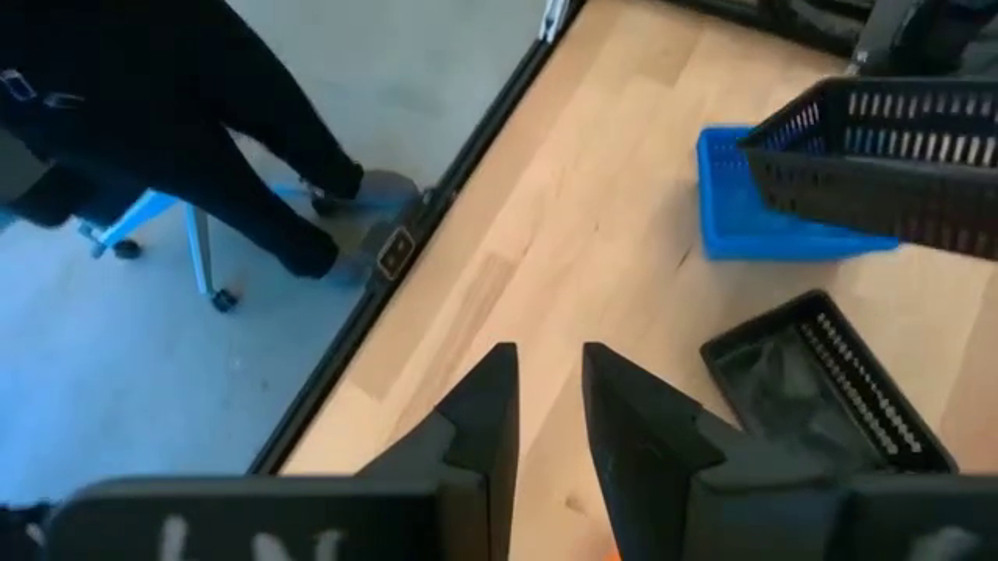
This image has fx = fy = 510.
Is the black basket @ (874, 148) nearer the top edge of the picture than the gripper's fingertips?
yes

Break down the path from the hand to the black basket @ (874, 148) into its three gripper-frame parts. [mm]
233 right; 22 up; 236 forward

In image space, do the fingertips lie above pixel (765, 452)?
yes

